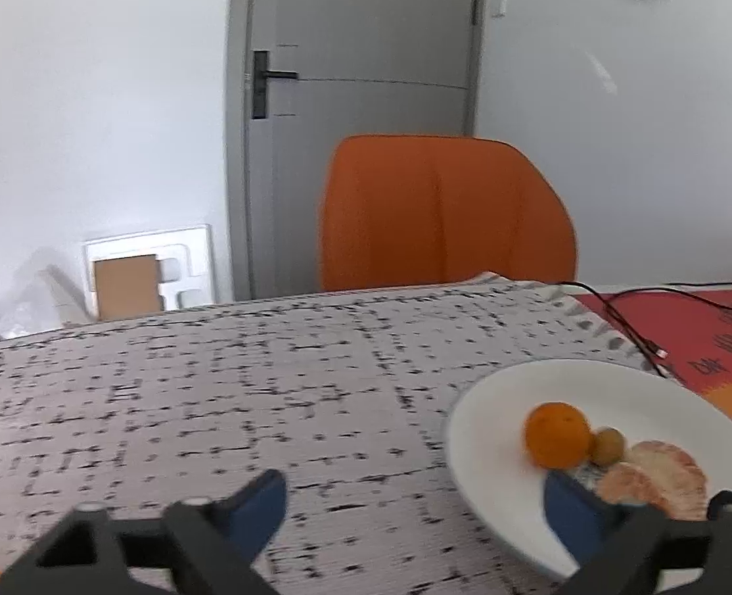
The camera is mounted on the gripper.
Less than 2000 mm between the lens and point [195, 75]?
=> yep
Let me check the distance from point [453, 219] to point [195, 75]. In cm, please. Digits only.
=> 112
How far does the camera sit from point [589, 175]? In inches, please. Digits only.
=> 46
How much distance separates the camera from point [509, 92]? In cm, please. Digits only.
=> 149
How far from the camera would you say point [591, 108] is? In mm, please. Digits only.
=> 1119
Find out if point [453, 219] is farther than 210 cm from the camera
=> nope
